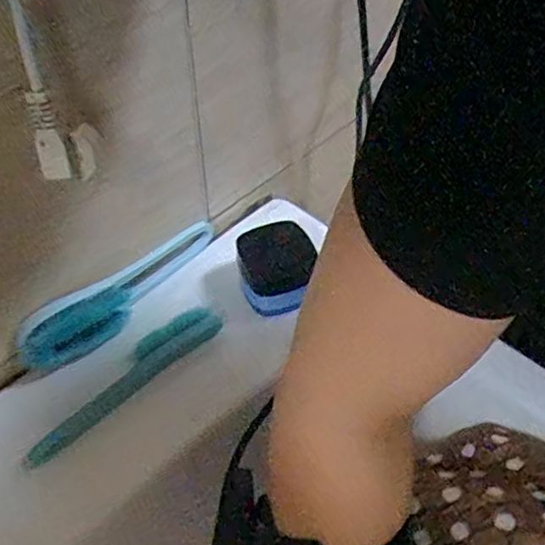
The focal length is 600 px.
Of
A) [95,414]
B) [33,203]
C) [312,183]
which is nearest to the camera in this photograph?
[33,203]

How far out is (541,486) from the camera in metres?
0.40

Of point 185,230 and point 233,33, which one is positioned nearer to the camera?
point 233,33

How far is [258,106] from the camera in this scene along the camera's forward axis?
21.03 inches

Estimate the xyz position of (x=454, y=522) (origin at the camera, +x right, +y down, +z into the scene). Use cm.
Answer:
(11.6, 15.9, 38.3)

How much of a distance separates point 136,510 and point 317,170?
38.8 cm

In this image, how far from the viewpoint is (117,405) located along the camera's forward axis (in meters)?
0.46

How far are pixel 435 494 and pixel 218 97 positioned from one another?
0.34 metres

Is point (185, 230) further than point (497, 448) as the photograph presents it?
Yes

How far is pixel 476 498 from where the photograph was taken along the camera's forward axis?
15.31 inches

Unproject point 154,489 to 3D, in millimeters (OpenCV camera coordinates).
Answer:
(-85, 157, 436)

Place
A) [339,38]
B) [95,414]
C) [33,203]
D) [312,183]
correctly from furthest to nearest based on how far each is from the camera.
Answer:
[312,183]
[339,38]
[95,414]
[33,203]

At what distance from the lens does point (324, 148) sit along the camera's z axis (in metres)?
0.64

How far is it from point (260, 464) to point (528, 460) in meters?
0.20

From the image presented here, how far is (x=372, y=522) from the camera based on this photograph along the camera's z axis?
32.2 centimetres

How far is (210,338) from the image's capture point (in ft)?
1.63

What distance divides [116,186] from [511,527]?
35.5 centimetres

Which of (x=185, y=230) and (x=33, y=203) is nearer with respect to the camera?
(x=33, y=203)

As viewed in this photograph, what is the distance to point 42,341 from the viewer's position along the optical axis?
0.45 metres

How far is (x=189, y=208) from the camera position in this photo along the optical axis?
53.3cm

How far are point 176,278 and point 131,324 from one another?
0.07 m

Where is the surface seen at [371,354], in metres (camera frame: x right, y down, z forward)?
(0.049, 0.041, 0.300)

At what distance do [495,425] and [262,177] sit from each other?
310 millimetres
